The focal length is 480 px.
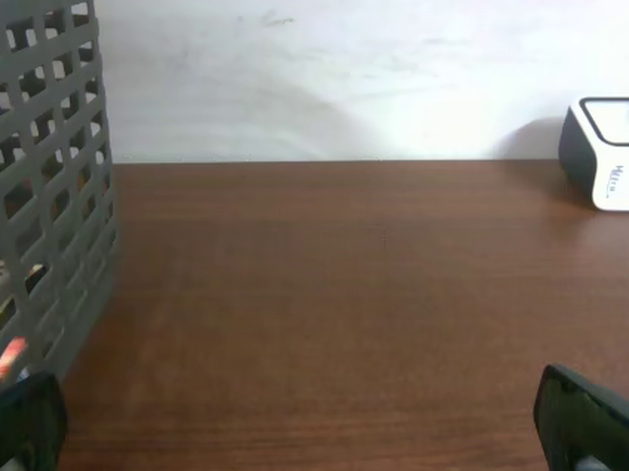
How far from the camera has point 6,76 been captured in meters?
0.20

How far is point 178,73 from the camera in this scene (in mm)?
574

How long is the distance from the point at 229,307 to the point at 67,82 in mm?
194

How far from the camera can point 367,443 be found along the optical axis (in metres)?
0.28

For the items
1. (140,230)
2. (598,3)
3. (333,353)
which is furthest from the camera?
(598,3)

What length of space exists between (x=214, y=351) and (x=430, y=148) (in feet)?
1.35

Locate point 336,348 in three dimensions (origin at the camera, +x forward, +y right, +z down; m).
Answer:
(0.337, 0.015, 0.079)

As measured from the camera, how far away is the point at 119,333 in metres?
0.35

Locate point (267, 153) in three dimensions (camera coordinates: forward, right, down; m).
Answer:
(0.628, -0.062, -0.108)

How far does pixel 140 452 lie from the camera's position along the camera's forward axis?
26.9 centimetres

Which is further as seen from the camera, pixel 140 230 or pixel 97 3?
pixel 97 3

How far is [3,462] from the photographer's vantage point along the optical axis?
0.08 m

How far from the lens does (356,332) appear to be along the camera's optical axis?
13.84 inches

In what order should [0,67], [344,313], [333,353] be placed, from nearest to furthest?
[0,67] < [333,353] < [344,313]

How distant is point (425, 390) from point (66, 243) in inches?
9.36

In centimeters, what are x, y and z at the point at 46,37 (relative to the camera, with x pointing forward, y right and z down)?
(23.3, -13.3, -9.9)

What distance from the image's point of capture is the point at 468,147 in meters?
0.62

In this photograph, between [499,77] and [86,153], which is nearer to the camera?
[86,153]

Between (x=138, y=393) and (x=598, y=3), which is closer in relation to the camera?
(x=138, y=393)

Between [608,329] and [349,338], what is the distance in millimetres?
189

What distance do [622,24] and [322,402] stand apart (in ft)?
1.78

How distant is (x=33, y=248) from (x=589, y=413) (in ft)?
0.81

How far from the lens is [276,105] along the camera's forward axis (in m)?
0.59
